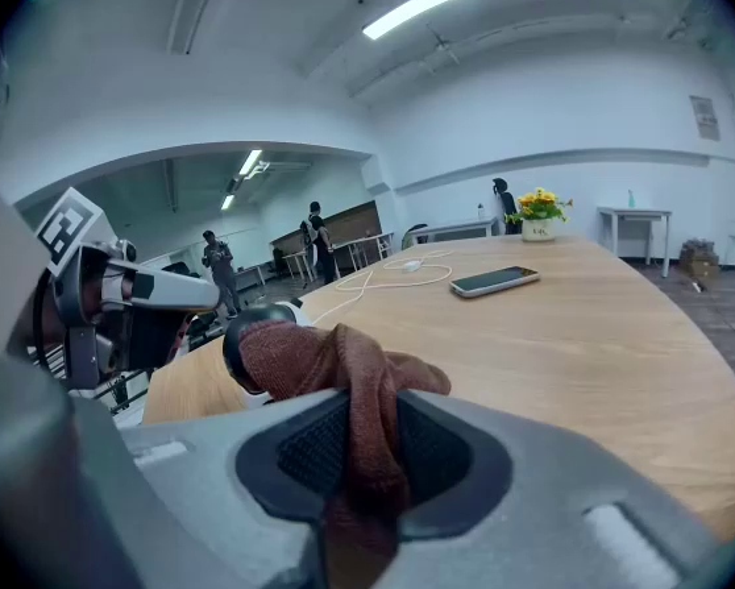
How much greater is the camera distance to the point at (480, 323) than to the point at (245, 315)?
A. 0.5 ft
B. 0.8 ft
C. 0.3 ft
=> C. 0.3 ft
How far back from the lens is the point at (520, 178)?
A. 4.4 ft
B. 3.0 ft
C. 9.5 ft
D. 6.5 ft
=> D. 6.5 ft
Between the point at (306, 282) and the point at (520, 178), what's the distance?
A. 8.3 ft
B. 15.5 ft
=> B. 15.5 ft
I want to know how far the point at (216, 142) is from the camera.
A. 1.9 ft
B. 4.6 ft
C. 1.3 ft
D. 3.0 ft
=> B. 4.6 ft
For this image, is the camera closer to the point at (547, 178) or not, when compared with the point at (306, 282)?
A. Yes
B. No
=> A. Yes
